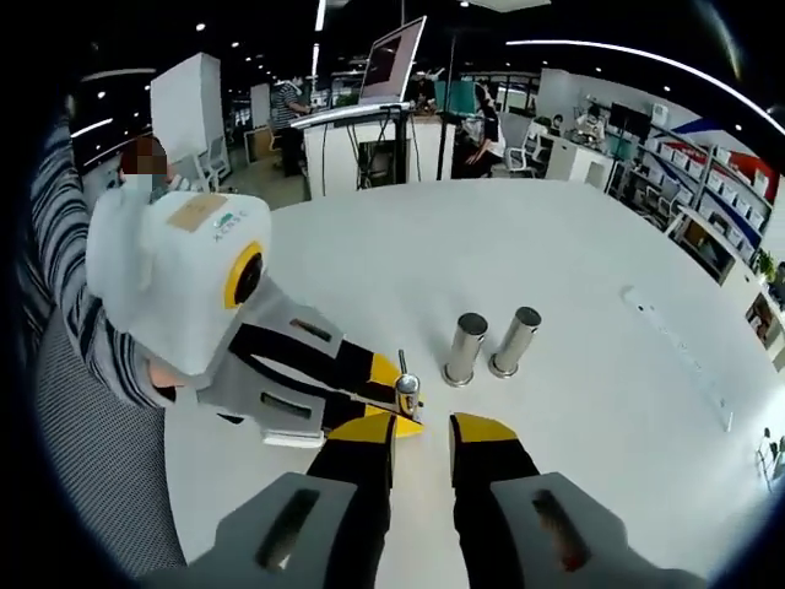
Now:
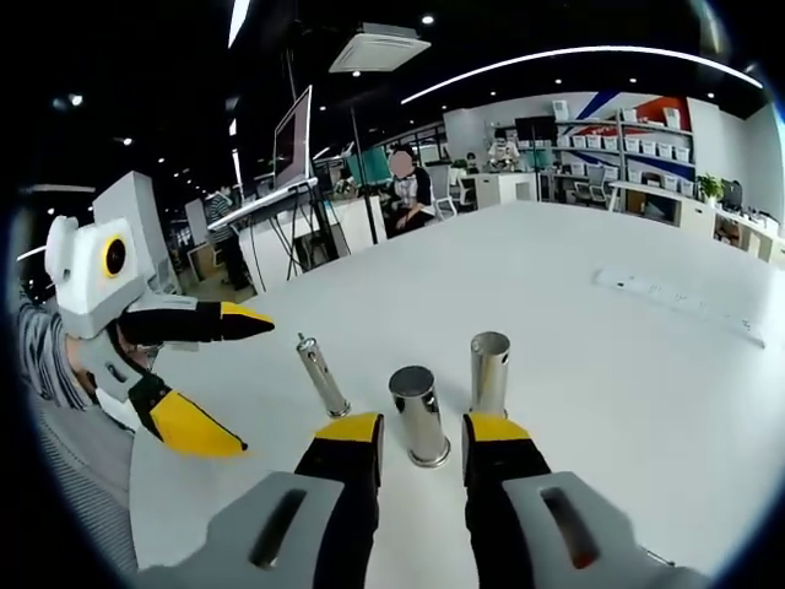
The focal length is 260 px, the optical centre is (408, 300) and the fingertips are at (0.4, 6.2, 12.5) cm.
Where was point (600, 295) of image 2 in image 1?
[620, 311]
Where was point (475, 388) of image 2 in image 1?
[505, 341]
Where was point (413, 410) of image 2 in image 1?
[467, 344]
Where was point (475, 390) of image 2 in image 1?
[504, 342]
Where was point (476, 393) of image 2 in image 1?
[504, 344]
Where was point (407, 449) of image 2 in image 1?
[442, 366]
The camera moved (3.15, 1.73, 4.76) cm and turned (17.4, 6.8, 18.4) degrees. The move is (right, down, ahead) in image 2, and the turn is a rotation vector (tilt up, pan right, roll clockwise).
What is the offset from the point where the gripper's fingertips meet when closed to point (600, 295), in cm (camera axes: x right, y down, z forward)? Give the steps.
Match in image 1: (620, 311)
Lens distortion: too large to triangulate
Depth by eye ≈ 24.4 cm
Right of the camera ≈ 22.4 cm
Down from the camera ≈ -0.6 cm
Offset = (right, down, depth) - fingertips = (22.4, -0.6, 24.4) - (0.4, 6.2, 12.5) = (22.0, -6.8, 11.9) cm
Between the fingers? no
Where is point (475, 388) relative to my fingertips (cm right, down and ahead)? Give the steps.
Match in image 1: (505, 341)
Lens distortion: too large to triangulate
Depth by eye ≈ 13.1 cm
Right of the camera ≈ 3.6 cm
Down from the camera ≈ 4.7 cm
Offset = (right, down, depth) - fingertips = (3.6, 4.7, 13.1) - (0.4, 6.2, 12.5) = (3.2, -1.5, 0.6) cm
Between the fingers? maybe
